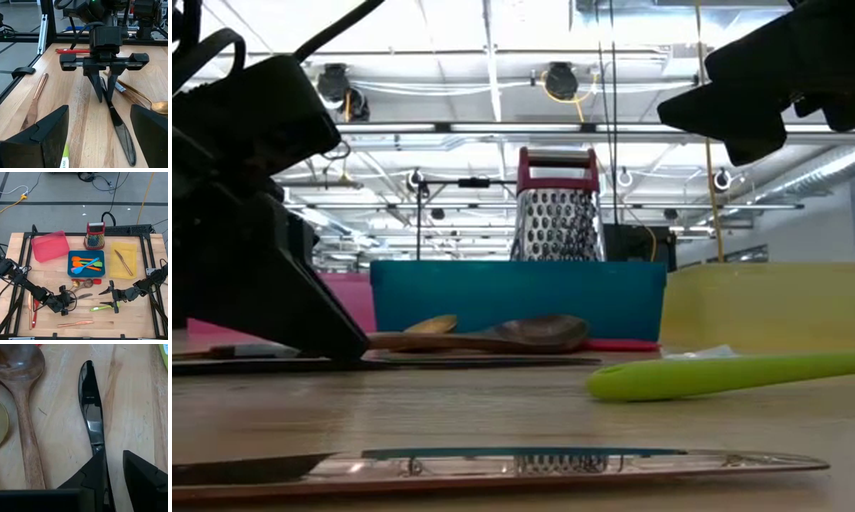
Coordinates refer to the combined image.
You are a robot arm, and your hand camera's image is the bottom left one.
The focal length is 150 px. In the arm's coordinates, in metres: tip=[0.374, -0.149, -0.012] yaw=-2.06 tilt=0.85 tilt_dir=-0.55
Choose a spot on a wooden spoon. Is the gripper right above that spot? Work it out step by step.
Wooden spoon: at (17, 372)
Going straight down, the gripper lands at: (110, 458)
Error right in the image ≈ -0.079 m
Error up in the image ≈ 0.069 m
Image right, in the arm's axes = (cos(yaw), sin(yaw)) = (cos(-2.06), sin(-2.06)) = (-0.470, -0.883)
Image up, in the arm's axes = (-sin(yaw), cos(yaw)) = (0.883, -0.470)
Move = error right · image right + error up · image up = -0.079 · (-0.470, -0.883) + 0.069 · (0.883, -0.470) = (0.098, 0.037) m
New position = tip + move = (0.374, -0.149) + (0.098, 0.037) = (0.472, -0.112) m
Length of the move = √(0.098² + 0.037²) = 0.105 m
Lined up (within 0.02 m)? 0.105 ≥ 0.02, so no
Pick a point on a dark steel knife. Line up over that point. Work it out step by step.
Dark steel knife: at (90, 404)
Going straight down, the gripper lands at: (110, 458)
Error right in the image ≈ -0.015 m
Error up in the image ≈ 0.044 m
Image right, in the arm's axes = (cos(yaw), sin(yaw)) = (cos(-2.06), sin(-2.06)) = (-0.470, -0.883)
Image up, in the arm's axes = (-sin(yaw), cos(yaw)) = (0.883, -0.470)
Move = error right · image right + error up · image up = -0.015 · (-0.470, -0.883) + 0.044 · (0.883, -0.470) = (0.046, -0.007) m
New position = tip + move = (0.374, -0.149) + (0.046, -0.007) = (0.420, -0.156) m
Length of the move = √(0.046² + (-0.007)²) = 0.047 m
Lined up before moving (within 0.02 m)? 0.047 ≥ 0.02, so no
